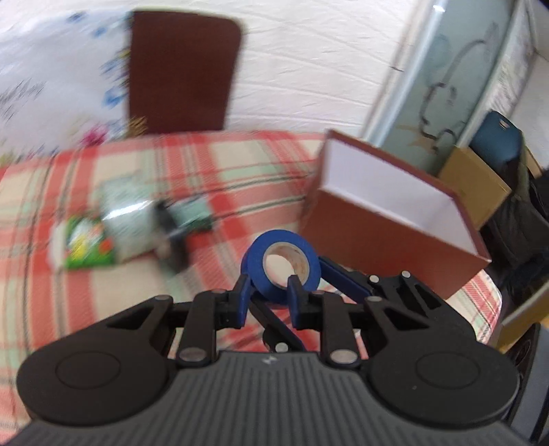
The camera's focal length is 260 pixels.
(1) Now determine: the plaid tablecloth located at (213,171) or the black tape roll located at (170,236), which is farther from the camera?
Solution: the plaid tablecloth
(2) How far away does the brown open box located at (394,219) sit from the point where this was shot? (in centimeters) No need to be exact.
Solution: 25 cm
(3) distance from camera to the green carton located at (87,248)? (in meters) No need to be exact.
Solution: 0.22 m
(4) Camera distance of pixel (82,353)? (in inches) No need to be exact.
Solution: 2 in
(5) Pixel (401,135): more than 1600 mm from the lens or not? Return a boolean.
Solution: false
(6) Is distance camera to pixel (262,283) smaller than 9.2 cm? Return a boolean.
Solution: false
